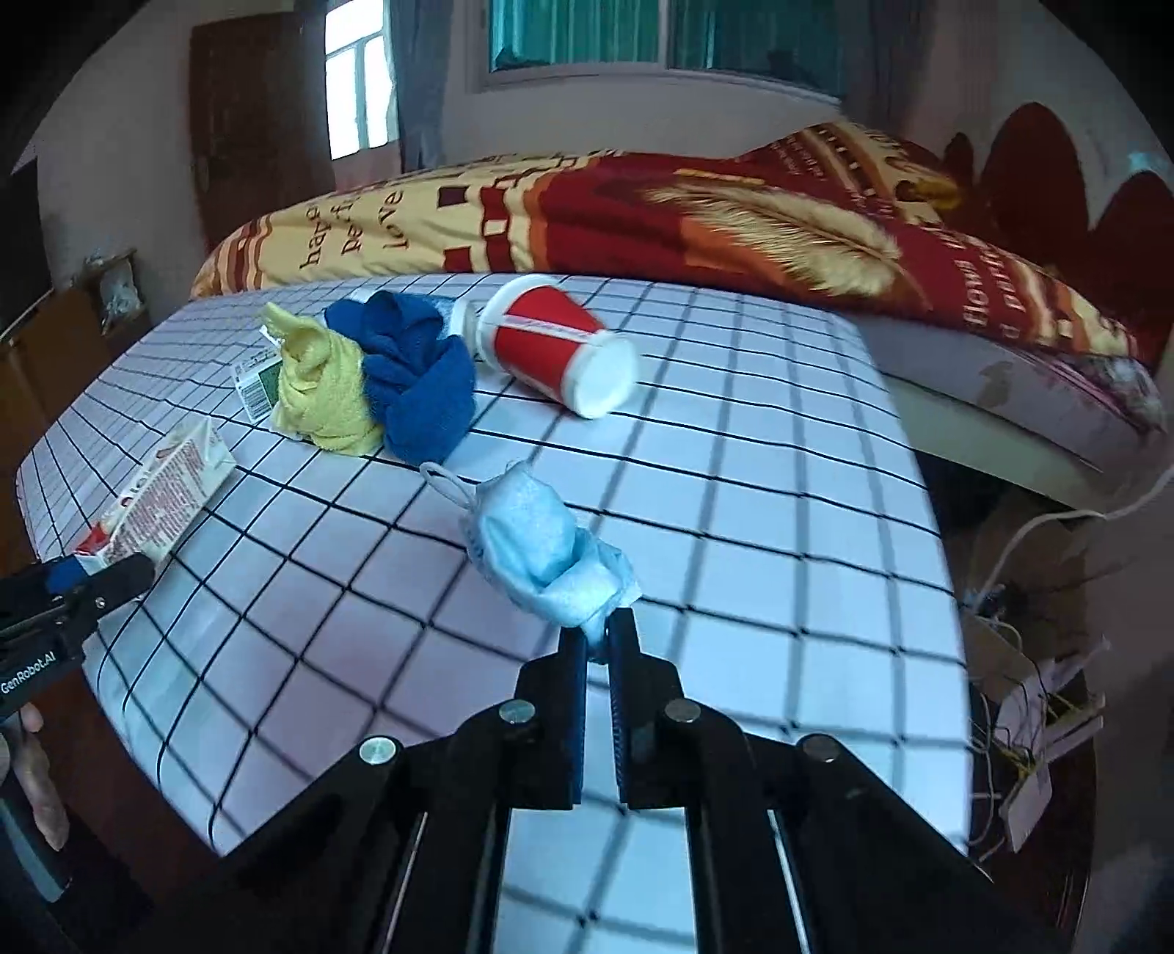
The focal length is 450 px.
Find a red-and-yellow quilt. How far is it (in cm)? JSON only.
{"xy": [661, 213], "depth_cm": 41.1}
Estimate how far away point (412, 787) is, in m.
0.061
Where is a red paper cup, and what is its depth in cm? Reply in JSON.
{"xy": [555, 349], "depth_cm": 22.1}
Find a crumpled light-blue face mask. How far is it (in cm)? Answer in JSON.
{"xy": [547, 551], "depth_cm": 9.9}
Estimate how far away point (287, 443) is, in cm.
24.9
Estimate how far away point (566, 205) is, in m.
0.432
